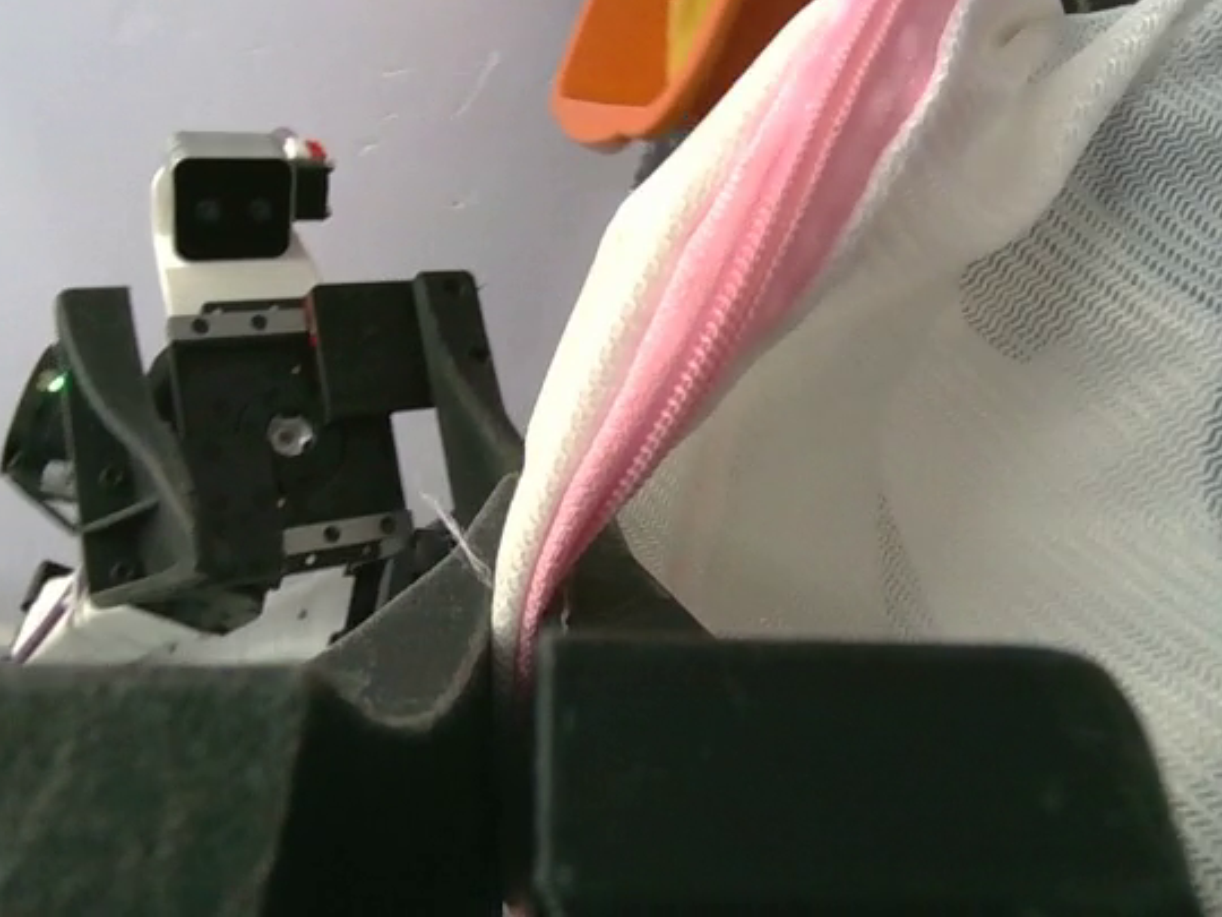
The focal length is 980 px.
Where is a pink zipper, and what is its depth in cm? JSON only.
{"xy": [761, 227], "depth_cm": 10.0}
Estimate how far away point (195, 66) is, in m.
0.717
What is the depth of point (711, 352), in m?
0.098
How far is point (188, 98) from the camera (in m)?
0.722
